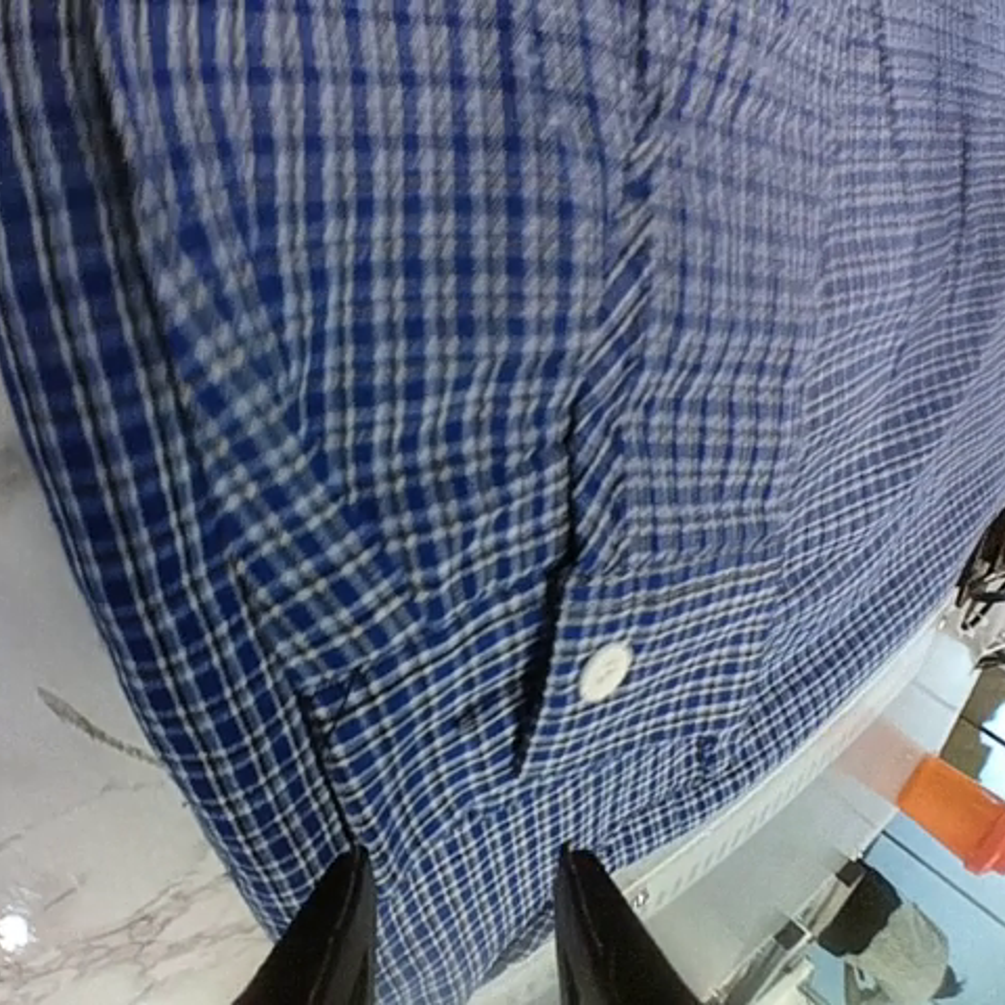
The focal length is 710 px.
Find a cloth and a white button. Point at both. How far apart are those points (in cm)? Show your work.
Cloth: pixel (467, 346), depth ≈ 9.6 cm
White button: pixel (606, 668), depth ≈ 13.2 cm
Offset across the image ≈ 5.9 cm
Depth offset = 13.2 - 9.6 = 3.6 cm
Total distance = √(offset across the image² + depth offset²) = √(5.9² + 3.6²) = 6.9 cm
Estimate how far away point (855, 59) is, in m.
0.130
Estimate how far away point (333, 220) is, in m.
0.079
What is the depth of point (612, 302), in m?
0.105
